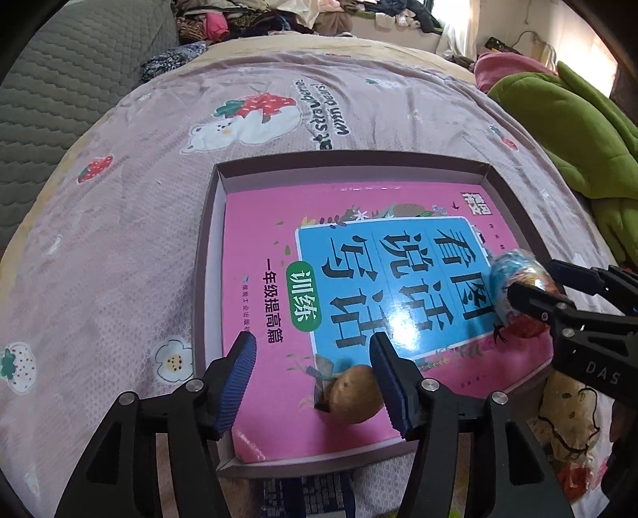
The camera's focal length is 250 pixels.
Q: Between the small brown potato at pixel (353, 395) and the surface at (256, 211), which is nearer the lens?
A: small brown potato at pixel (353, 395)
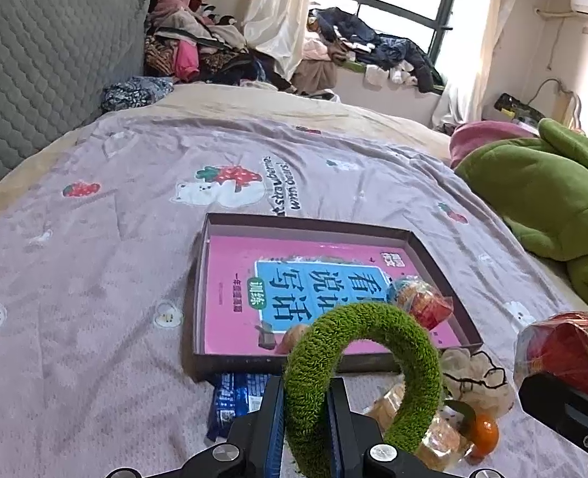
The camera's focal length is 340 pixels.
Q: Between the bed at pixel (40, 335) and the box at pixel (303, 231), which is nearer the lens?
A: bed
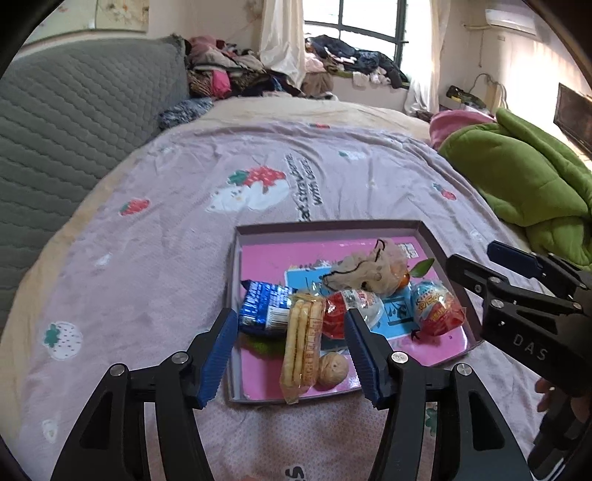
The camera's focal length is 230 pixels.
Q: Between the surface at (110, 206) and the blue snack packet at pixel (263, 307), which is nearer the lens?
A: blue snack packet at pixel (263, 307)
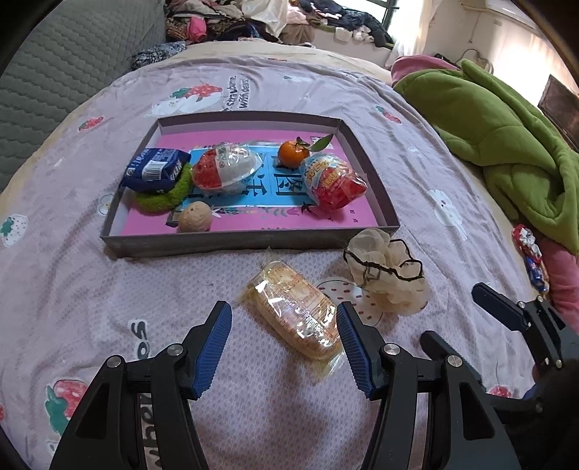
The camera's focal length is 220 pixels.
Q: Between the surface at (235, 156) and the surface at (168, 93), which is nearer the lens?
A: surface at (235, 156)
